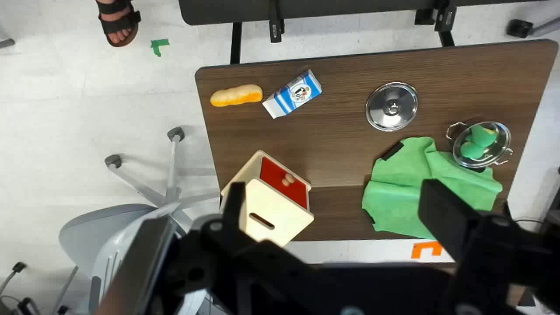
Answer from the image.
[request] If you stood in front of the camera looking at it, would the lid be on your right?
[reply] No
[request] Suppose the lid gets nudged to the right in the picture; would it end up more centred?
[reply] No
